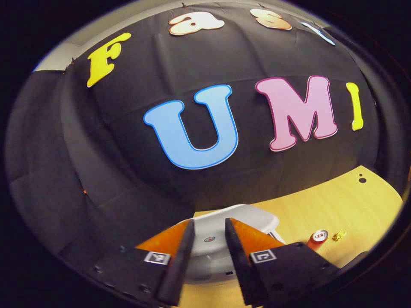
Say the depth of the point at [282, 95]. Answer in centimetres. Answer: About 40.8 centimeters
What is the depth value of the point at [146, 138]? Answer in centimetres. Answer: About 51.6 centimeters
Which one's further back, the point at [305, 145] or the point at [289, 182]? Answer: The point at [289, 182]
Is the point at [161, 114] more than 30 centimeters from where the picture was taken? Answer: Yes
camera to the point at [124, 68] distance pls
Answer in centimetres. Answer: About 39.9 centimeters
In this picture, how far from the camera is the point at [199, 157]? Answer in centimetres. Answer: About 53.5 centimeters
